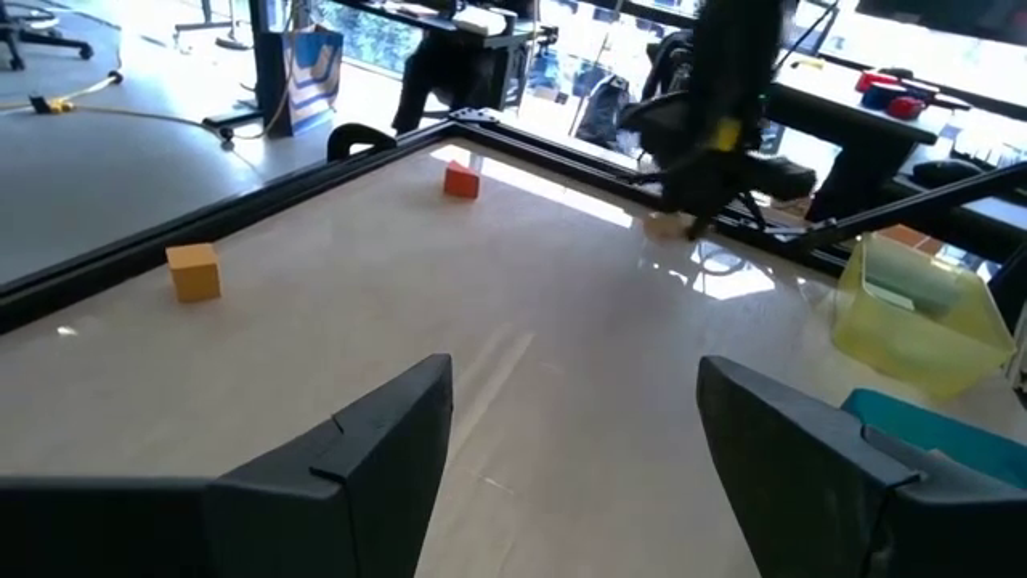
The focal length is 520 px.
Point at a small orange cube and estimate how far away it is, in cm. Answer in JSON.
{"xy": [194, 257], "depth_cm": 38.1}
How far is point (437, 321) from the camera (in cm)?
43.5
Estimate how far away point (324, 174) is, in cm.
58.1
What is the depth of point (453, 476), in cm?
32.0
